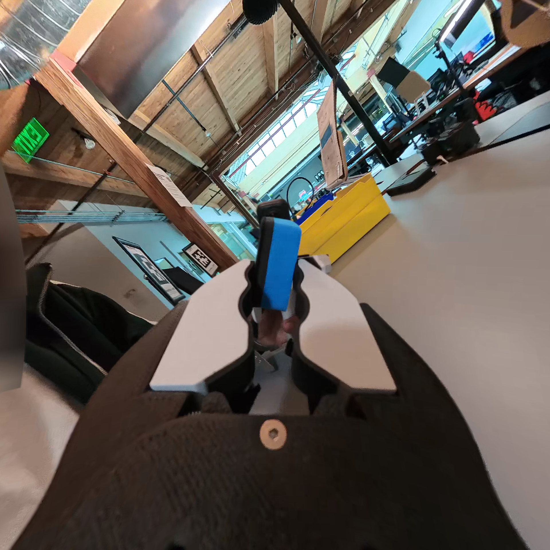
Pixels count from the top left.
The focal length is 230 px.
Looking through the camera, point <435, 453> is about 0.05 m away.
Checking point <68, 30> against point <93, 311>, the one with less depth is point <93, 311>.
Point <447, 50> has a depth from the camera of 1.59 m.
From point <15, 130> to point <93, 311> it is 2.98 m.
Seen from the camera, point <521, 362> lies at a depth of 0.14 m.
